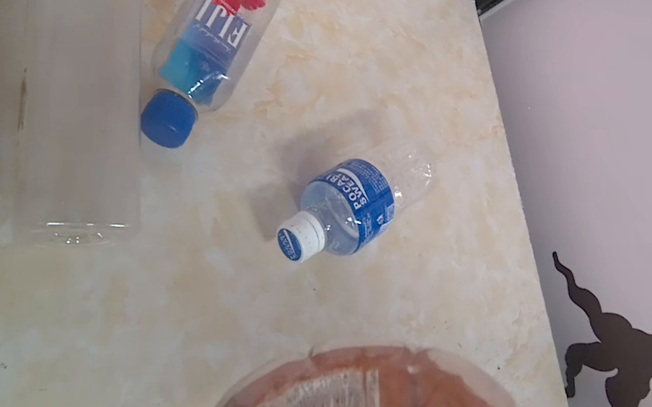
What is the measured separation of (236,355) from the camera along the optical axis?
0.344m

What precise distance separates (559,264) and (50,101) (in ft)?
2.041

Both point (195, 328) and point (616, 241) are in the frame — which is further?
point (616, 241)

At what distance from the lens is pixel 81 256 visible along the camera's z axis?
303 millimetres

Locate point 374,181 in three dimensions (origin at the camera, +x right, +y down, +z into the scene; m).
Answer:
(0.040, -0.017, 0.375)

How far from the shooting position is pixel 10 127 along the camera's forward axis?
297 millimetres

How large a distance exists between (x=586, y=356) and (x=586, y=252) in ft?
0.428

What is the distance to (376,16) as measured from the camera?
1.733ft

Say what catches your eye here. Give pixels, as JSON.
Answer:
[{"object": "clear bottle", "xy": [78, 83]}]

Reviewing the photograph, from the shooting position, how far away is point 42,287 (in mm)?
287

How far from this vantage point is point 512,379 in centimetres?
52.4

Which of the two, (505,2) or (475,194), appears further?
(505,2)

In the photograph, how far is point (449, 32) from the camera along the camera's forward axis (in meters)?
0.609

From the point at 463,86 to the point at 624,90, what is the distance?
20.0 centimetres

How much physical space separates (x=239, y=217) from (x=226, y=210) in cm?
1.1

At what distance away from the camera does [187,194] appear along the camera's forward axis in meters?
0.351

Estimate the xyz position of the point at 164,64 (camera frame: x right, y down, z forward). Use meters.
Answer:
(-0.106, -0.087, 0.329)
